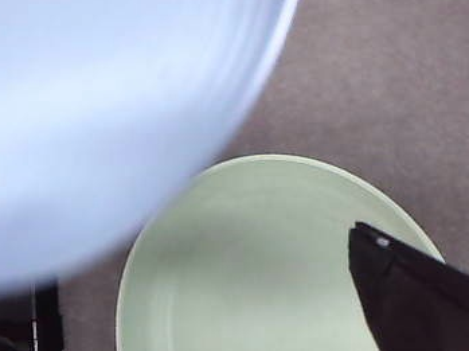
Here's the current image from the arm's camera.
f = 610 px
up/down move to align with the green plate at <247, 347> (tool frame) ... 17.2 centimetres down.
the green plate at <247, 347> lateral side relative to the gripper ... Right.
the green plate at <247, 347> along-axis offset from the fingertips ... 16.9 centimetres.
